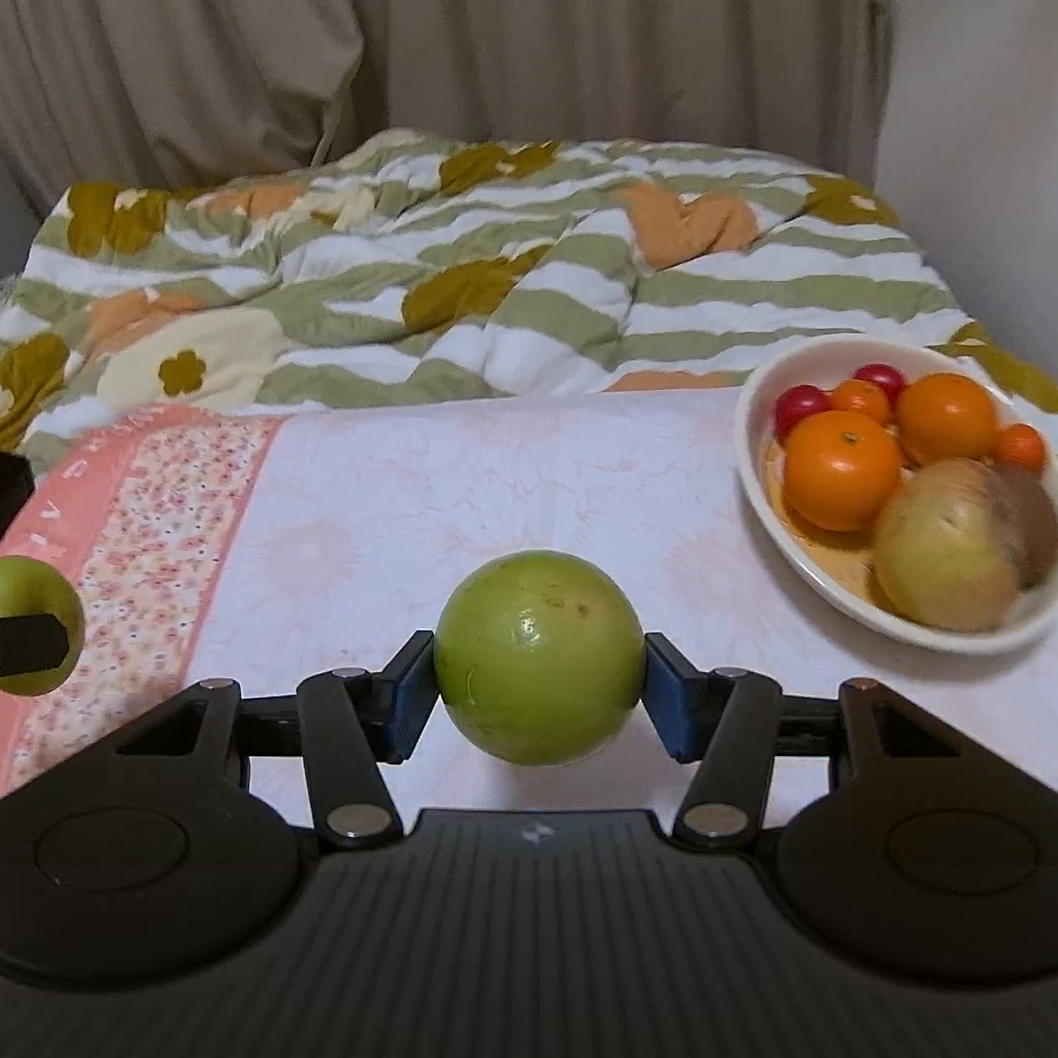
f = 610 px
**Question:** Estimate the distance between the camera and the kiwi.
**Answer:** 21.4 centimetres

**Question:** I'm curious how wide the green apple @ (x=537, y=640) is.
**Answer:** 4.3 centimetres

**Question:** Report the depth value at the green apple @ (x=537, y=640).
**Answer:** 11.5 centimetres

